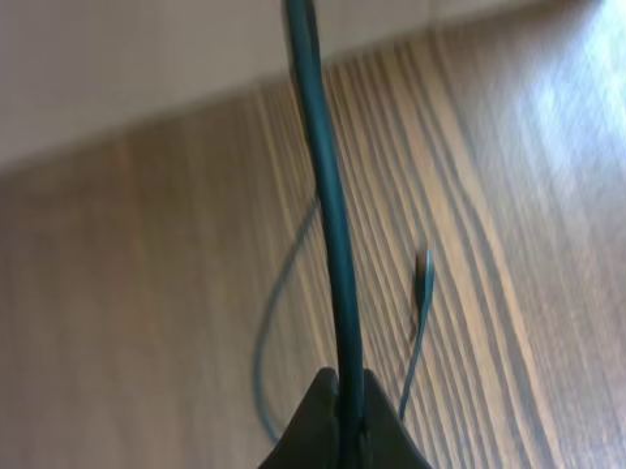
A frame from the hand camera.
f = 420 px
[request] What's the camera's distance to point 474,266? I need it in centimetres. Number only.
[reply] 29.1
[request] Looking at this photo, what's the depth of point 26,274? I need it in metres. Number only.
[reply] 0.380
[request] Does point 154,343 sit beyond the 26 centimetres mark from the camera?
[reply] yes
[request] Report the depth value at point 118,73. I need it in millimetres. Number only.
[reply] 304
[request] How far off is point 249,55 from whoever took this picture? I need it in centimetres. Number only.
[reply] 31.4
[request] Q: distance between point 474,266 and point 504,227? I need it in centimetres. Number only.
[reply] 3.5
